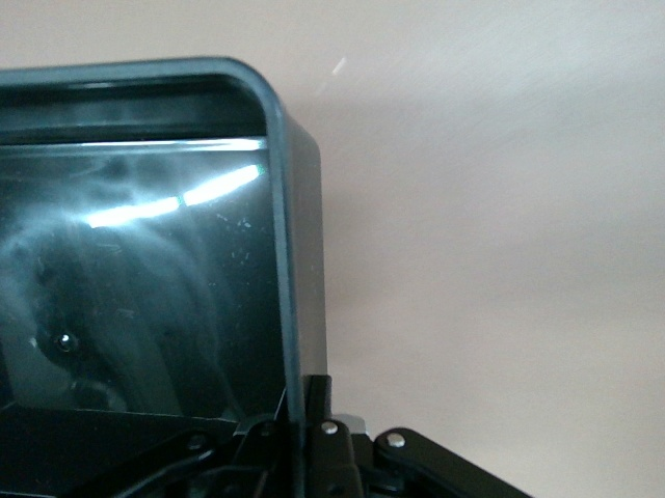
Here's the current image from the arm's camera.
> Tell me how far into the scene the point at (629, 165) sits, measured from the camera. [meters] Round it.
0.24 m
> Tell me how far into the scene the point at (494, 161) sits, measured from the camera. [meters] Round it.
0.25 m
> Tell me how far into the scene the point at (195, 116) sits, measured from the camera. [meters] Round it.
0.15 m
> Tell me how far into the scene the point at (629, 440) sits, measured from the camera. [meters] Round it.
0.29 m
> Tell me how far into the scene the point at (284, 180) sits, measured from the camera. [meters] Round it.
0.10 m
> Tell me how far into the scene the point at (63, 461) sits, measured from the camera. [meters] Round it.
0.21 m
